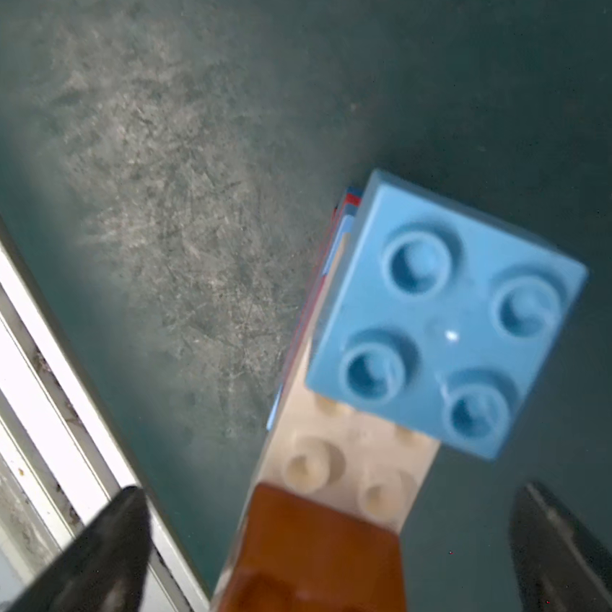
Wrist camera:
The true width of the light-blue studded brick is 0.03 m.
